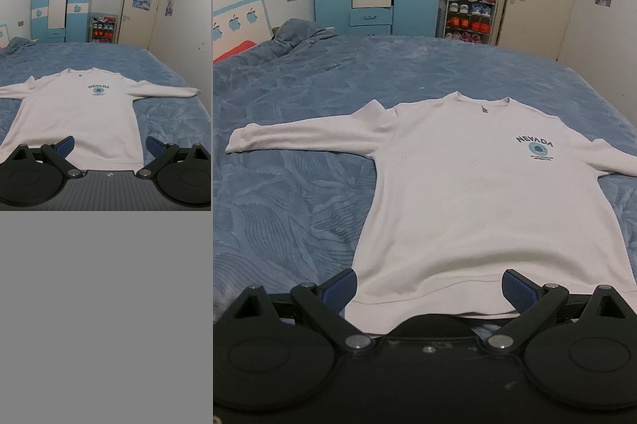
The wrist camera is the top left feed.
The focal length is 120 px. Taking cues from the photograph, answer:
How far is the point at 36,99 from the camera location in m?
0.439

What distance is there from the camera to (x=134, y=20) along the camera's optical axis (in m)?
2.153

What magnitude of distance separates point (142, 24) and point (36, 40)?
219.3 cm

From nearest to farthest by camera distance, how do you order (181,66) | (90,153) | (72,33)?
(90,153)
(181,66)
(72,33)

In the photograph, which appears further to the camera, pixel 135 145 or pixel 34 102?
pixel 34 102

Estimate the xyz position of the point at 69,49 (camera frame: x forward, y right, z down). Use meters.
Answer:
(1.023, -0.336, -0.530)

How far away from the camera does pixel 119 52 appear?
97.4 centimetres

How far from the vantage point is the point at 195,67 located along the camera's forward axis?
1.289 metres

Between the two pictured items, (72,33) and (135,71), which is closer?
(135,71)

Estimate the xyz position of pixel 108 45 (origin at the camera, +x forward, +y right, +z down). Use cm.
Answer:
(113.4, 2.6, -60.6)

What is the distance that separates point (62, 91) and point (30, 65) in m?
0.486

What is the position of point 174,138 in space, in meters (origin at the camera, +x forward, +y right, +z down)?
(0.359, 0.236, 0.111)

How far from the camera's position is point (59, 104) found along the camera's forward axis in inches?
16.97

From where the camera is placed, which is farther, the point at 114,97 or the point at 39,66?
the point at 39,66

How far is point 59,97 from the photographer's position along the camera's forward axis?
18.24 inches

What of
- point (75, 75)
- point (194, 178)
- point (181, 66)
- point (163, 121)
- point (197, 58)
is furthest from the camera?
point (181, 66)

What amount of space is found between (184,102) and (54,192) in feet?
2.043

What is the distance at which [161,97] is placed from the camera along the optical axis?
1.747 feet

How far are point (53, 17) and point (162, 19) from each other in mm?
2162

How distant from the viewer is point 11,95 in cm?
45.4

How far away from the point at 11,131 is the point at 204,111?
2.644 feet

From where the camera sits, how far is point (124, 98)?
0.501 meters

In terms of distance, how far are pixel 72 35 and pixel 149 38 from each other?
172.0cm
